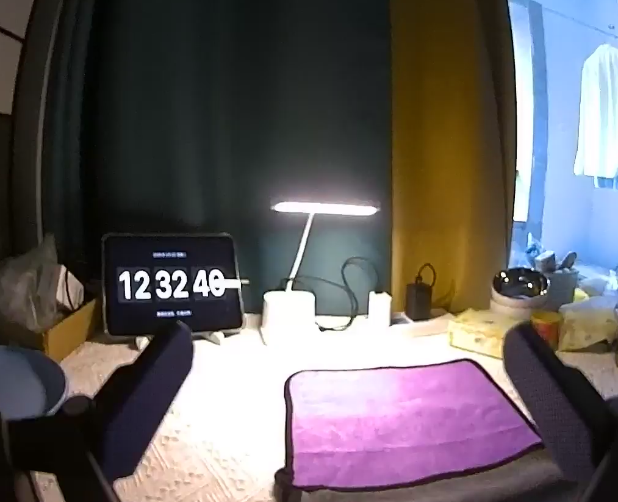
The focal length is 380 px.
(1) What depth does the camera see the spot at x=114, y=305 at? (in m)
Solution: 0.567 meters
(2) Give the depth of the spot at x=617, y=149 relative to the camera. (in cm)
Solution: 145.1 centimeters
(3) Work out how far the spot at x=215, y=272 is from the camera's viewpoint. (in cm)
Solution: 66.6 centimeters
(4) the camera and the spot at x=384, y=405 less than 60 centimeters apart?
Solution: Yep
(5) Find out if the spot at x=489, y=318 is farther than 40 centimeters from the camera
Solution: Yep
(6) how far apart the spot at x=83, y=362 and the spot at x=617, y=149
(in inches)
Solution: 91.9 inches
